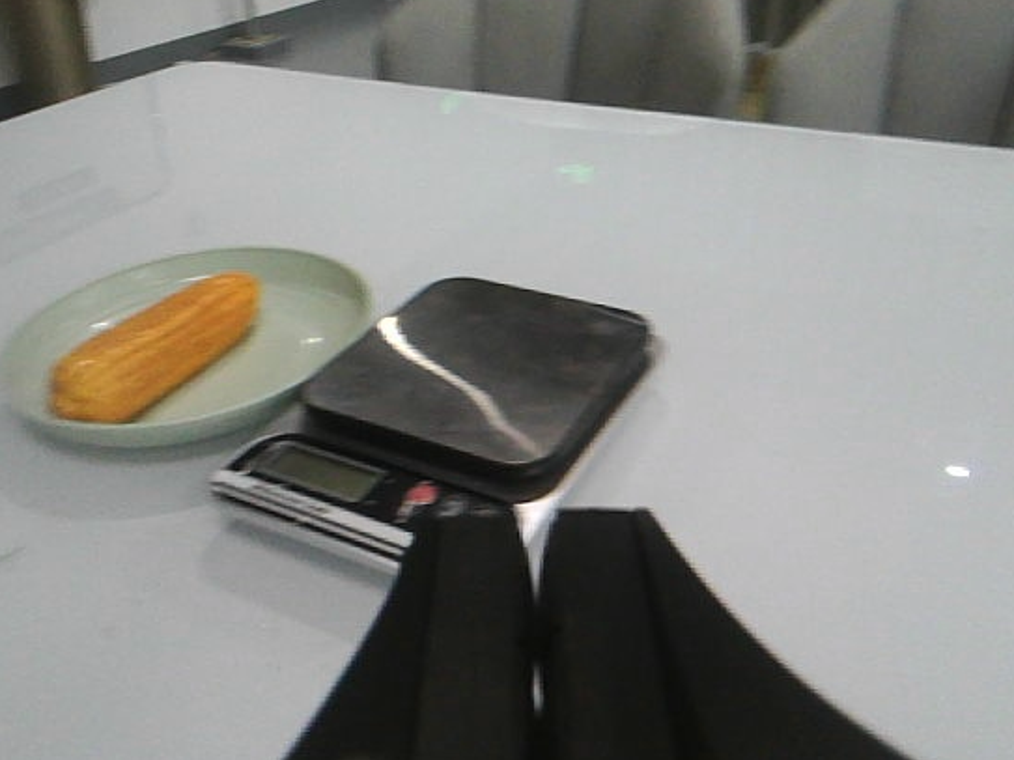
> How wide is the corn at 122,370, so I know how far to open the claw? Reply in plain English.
Around 1.7 inches across.
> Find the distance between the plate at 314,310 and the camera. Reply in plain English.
22.1 inches, roughly.
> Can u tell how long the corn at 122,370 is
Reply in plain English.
Best guess, 5.2 inches.
